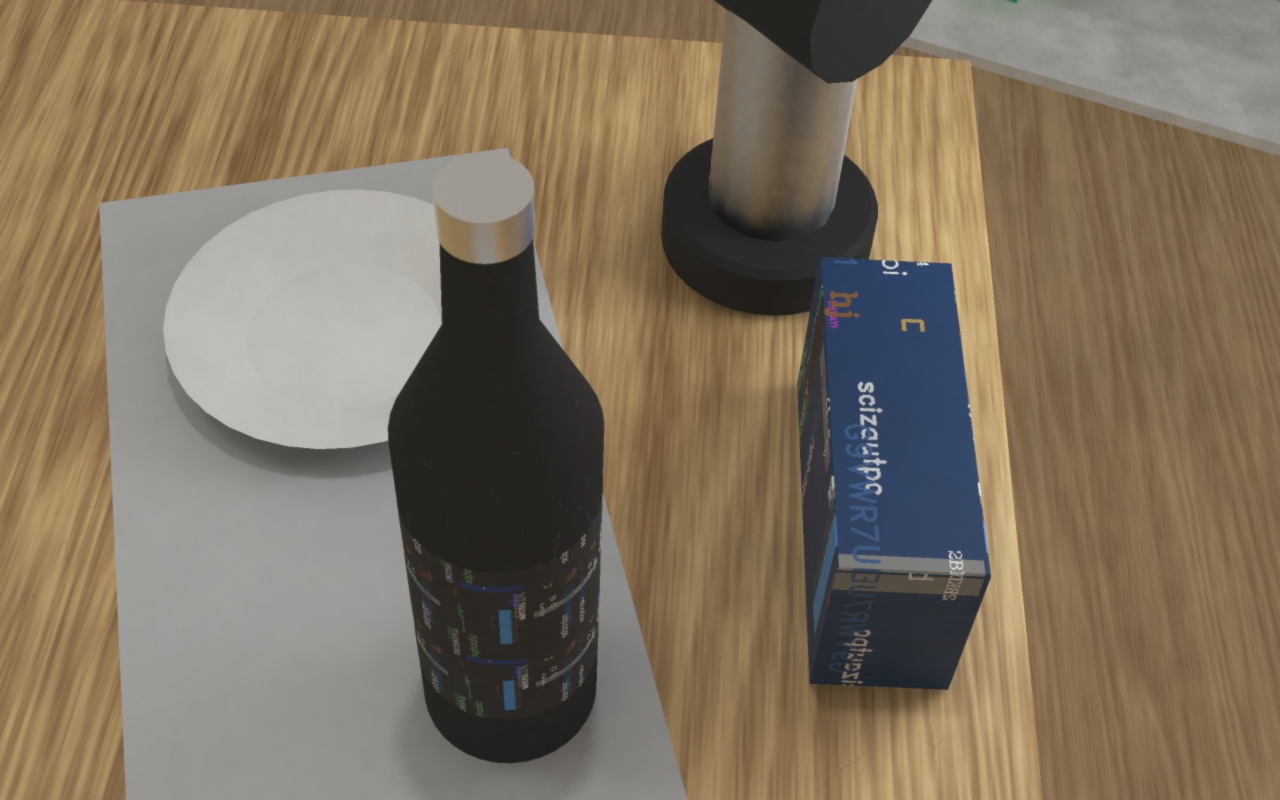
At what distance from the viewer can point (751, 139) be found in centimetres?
79.1

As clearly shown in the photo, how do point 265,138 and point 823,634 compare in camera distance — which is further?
point 265,138

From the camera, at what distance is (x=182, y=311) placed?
2.669 feet

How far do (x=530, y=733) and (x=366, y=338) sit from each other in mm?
252

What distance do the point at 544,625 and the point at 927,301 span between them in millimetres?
249

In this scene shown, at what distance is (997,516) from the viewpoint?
0.78m

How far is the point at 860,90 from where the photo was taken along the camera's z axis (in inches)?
38.22

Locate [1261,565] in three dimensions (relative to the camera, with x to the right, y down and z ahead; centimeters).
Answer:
(58.7, 15.6, 151.7)

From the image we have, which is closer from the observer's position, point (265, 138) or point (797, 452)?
point (797, 452)

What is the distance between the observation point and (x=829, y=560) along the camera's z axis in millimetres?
666

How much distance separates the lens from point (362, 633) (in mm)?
723

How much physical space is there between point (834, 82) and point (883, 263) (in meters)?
0.09

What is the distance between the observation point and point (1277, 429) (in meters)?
1.62

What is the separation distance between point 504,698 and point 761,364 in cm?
26.3

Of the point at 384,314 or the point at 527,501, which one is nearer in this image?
the point at 527,501

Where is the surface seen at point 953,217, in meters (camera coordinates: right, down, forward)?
(0.177, -0.103, 0.905)

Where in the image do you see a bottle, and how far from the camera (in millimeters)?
(499, 486), 536 millimeters

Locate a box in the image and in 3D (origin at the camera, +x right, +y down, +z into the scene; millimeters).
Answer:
[888,477], at (104, 32, 671)

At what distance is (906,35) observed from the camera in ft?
2.47
